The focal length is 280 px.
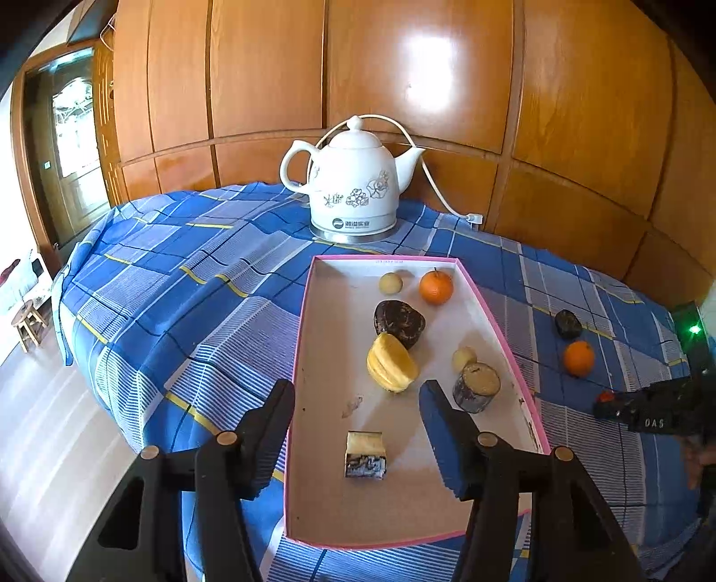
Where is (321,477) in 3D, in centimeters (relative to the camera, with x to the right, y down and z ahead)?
(-2.4, 11.5, 16.7)

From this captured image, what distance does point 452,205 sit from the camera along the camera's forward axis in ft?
1.702

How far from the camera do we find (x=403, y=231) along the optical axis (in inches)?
18.24

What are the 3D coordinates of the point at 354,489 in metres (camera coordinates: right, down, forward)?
(-0.001, 0.122, 0.161)

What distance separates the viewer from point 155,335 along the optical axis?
0.258 m

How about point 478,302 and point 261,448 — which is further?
point 478,302

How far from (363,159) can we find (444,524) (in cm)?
42.5

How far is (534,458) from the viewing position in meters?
0.062

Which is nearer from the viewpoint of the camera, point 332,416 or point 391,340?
point 332,416

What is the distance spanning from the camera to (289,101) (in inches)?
19.02

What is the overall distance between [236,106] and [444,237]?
2.048ft

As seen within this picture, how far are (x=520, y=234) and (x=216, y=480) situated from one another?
0.617 metres

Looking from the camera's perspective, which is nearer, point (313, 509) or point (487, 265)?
point (313, 509)

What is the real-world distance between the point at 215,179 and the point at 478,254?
0.764 m

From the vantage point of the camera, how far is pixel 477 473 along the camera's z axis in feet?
0.203

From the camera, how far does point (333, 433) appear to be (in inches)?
7.61

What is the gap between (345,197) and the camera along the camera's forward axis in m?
0.374

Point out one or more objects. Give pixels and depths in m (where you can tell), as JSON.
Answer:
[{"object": "dark fruit", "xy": [399, 317], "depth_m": 0.251}, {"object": "cut cylinder", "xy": [477, 387], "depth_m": 0.194}, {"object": "yellow star fruit", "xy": [392, 363], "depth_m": 0.211}, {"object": "tray", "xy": [492, 322], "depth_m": 0.252}, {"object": "stool", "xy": [29, 322]}, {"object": "white electric kettle", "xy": [354, 183], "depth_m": 0.363}]
